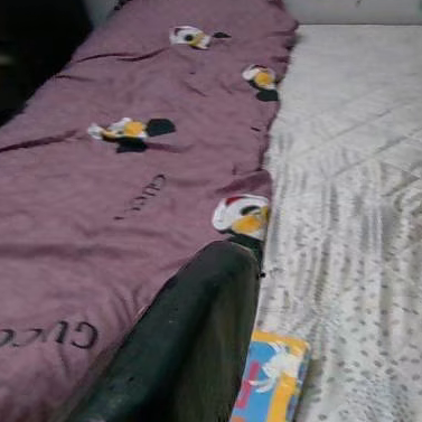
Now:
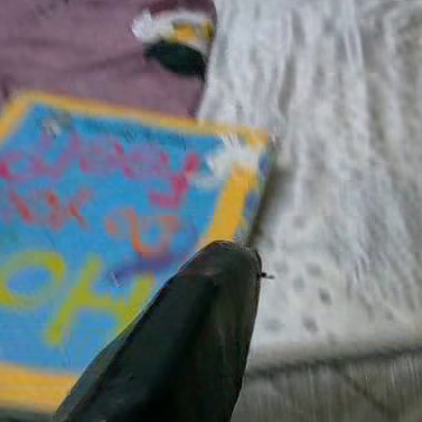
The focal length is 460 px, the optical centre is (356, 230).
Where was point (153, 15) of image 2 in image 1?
[227, 200]
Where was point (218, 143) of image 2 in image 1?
[272, 350]
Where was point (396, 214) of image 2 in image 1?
[389, 415]
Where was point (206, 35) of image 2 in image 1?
[265, 220]
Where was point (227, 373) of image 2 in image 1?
on the gripper
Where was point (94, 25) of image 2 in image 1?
[185, 212]
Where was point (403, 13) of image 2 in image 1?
[418, 193]
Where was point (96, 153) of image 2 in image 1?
hidden
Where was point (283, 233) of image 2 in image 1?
out of view
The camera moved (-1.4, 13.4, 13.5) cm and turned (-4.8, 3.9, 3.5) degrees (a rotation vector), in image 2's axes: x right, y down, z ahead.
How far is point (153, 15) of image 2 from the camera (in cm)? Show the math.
Same point in image 1: (227, 200)
Lens distortion: small
Corrected for the turn = (227, 200) rotated by (4.8, -3.9, -3.5) degrees = (188, 169)
Shift in y = 169 - 15 = 154 px
Pixels from centre = 169 - 230 = -61 px
Depth = (focal length · move down - pixels from centre · move ahead) / shift = (460 · 13.4 - (-61) · 13.5) / 154 = (6164 - (-823.5)) / 154 = 6987.5 / 154 = 45.4 cm
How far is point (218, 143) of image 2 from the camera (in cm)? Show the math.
Same point in image 1: (272, 350)
Lens distortion: small
Corrected for the turn = (272, 350) rotated by (4.8, -3.9, -3.5) degrees = (247, 317)
Shift in y = 317 - 143 = 174 px
Pixels from centre = 317 - 230 = 87 px
Depth = (focal length · move down - pixels from centre · move ahead) / shift = (460 · 13.4 - 87 · 13.5) / 174 = (6164 - 1174.5) / 174 = 4989.5 / 174 = 28.7 cm
